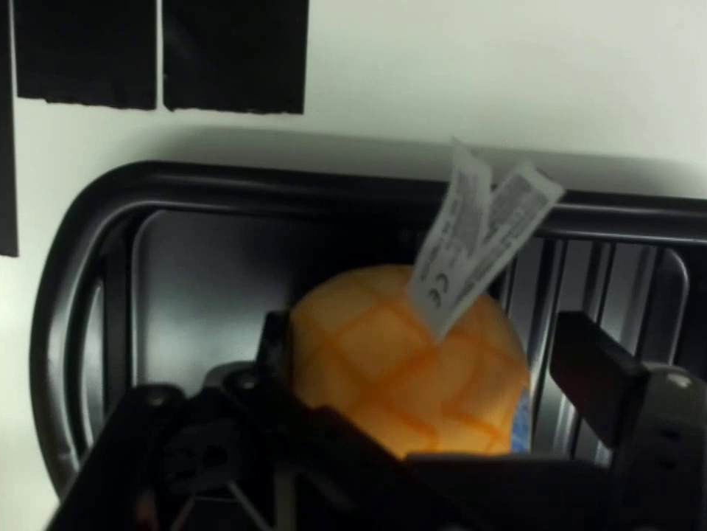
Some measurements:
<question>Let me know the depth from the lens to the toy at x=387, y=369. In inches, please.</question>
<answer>It's 5.8 in away.</answer>
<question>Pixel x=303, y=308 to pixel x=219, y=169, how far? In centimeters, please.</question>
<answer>5.3 cm or so.</answer>
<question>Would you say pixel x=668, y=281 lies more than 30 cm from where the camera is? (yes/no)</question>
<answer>no</answer>
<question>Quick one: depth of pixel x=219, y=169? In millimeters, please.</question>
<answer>I'd estimate 173 mm.</answer>
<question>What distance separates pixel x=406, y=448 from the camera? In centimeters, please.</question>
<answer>Estimated at 14.1 cm.</answer>
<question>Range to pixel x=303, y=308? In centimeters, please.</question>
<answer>Close to 16.9 cm.</answer>
